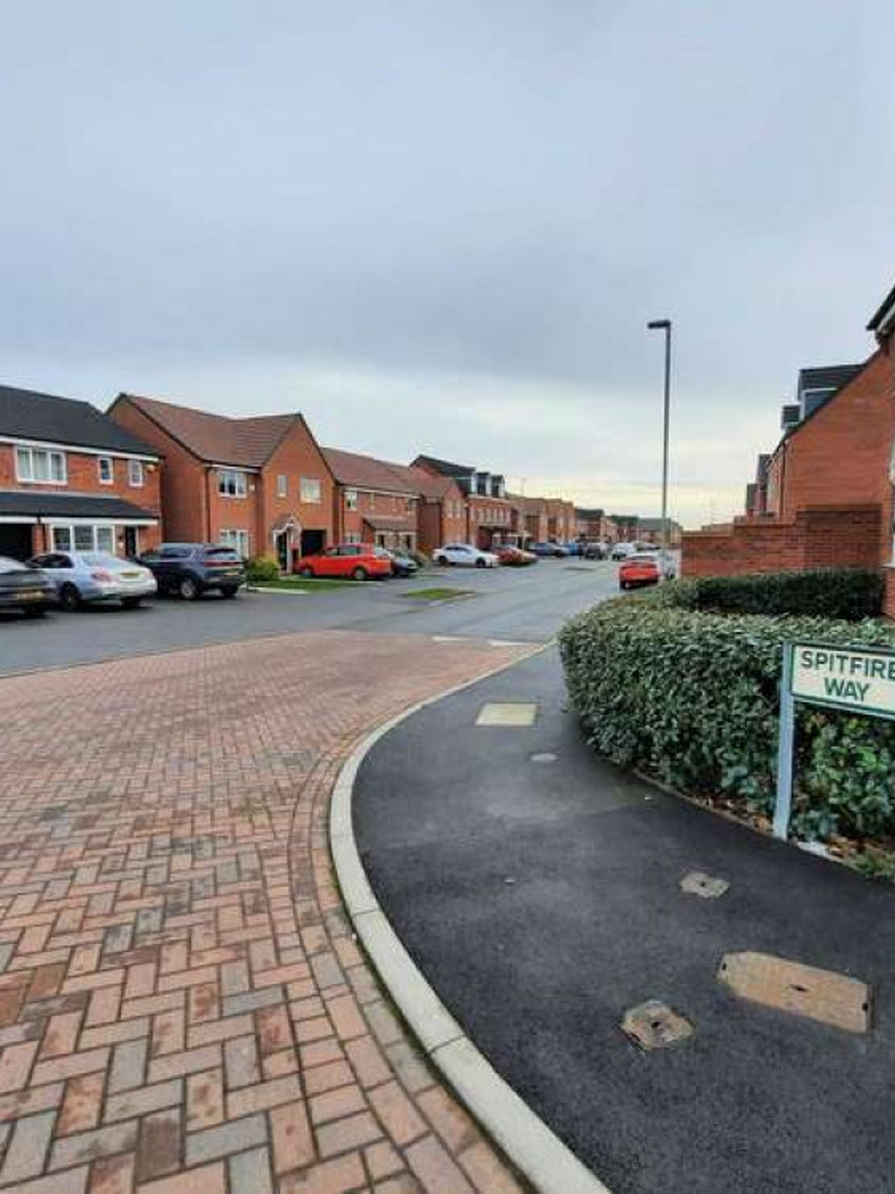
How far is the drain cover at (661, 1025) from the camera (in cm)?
279.7
